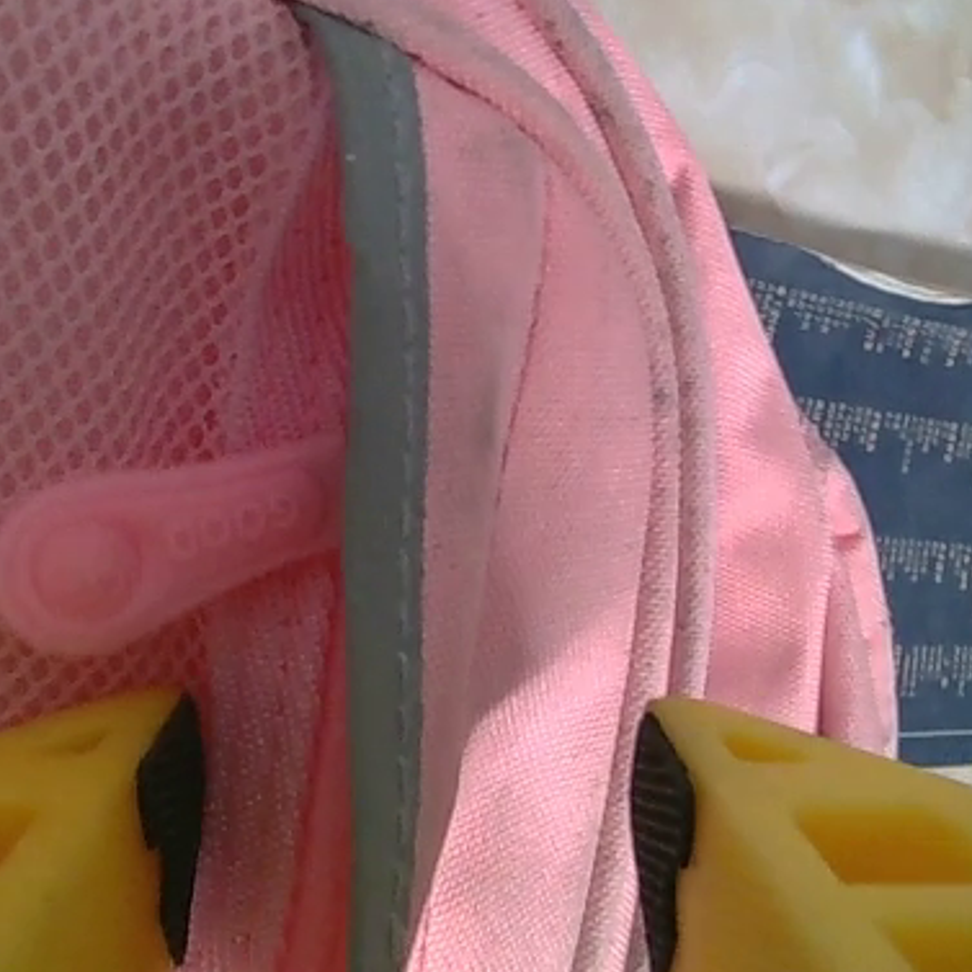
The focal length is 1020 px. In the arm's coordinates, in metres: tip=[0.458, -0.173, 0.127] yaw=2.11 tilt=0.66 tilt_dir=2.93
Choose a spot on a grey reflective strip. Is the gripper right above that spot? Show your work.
Grey reflective strip: at (382, 395)
Going straight down, the gripper lands at: (147, 560)
Error right in the image ≈ -0.007 m (measured parallel to the ground, though from here the point appears right of the landing spot)
Error up in the image ≈ 0.033 m
Image right, in the arm's axes = (cos(yaw), sin(yaw)) = (cos(2.11), sin(2.11)) = (-0.513, 0.858)
Image up, in the arm's axes = (-sin(yaw), cos(yaw)) = (-0.858, -0.513)
Move = error right * image right + error up * image up = -0.007 * (-0.513, 0.858) + 0.033 * (-0.858, -0.513) = (-0.025, -0.023) m
Goal = tip + move = (0.458, -0.173) + (-0.025, -0.023) = (0.433, -0.196) m
Length of the move = sqrt((-0.025)^2 + (-0.023)^2) = 0.034 m
Lined up (within 0.02 m)? 0.034 >= 0.02, so no
